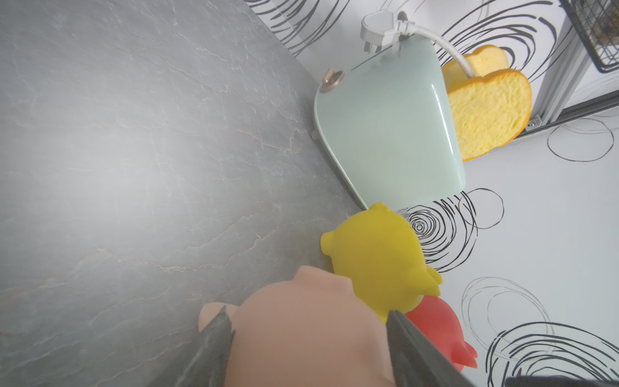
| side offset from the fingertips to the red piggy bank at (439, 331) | Right 19.7 centimetres. |
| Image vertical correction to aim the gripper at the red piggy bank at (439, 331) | Down. |
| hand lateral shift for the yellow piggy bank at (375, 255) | Right 6.8 centimetres. |
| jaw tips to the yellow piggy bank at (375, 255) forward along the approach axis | 10.7 centimetres. |
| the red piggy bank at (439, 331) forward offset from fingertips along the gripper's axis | 14.1 centimetres. |
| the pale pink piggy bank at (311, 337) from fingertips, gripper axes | Right 0.2 centimetres / down 0.1 centimetres / back 0.8 centimetres. |
